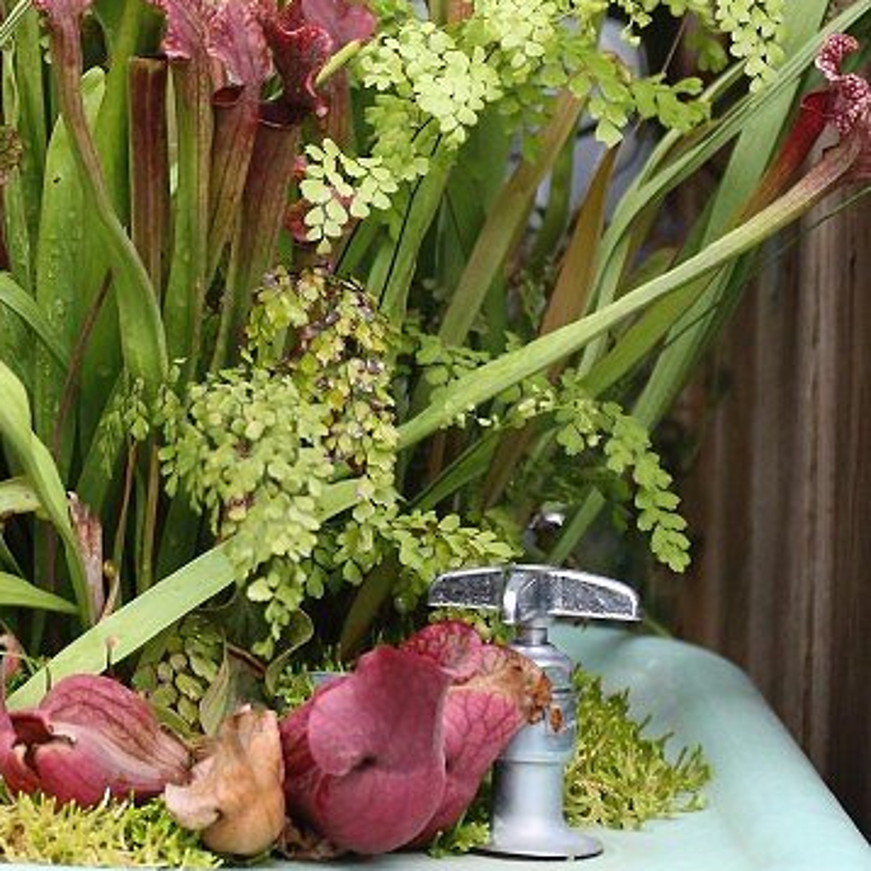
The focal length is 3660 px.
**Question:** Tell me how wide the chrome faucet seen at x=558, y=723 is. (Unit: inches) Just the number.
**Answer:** 2.1

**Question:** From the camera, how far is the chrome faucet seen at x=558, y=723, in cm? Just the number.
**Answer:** 111.9

